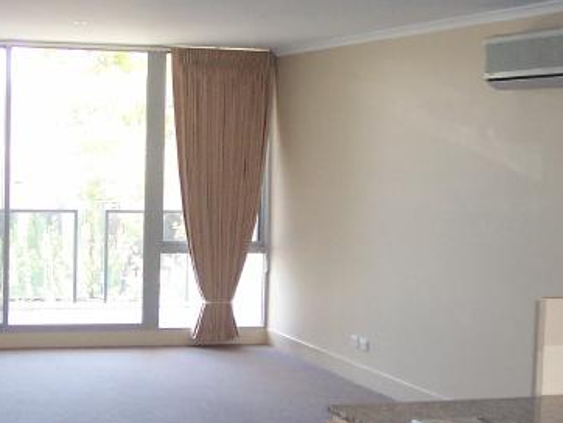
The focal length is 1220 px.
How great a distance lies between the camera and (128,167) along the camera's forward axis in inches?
386

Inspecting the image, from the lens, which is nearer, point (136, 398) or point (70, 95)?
point (136, 398)

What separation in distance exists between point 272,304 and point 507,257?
3.54m

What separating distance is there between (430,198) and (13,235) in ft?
11.8

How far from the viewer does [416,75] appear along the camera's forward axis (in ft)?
25.8

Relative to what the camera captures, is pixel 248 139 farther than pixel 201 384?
Yes

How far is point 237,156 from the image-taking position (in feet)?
32.3

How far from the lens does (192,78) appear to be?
972 centimetres

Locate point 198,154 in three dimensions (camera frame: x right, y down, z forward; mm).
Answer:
(-665, -452, 9738)

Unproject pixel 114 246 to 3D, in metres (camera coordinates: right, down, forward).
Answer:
(-1.36, 0.28, 9.81)

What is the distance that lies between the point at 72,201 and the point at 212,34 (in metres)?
1.89

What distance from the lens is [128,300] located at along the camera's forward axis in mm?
9888

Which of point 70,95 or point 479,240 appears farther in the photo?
point 70,95

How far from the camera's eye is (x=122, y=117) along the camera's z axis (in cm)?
980

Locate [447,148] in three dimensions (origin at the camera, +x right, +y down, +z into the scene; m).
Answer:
(0.99, -0.37, 7.47)

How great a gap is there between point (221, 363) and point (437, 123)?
105 inches

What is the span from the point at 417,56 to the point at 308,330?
8.24 ft

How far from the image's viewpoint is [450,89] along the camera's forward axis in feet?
24.5

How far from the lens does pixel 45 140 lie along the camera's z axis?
9605mm

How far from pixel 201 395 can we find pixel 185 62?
119 inches

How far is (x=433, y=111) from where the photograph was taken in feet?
25.0
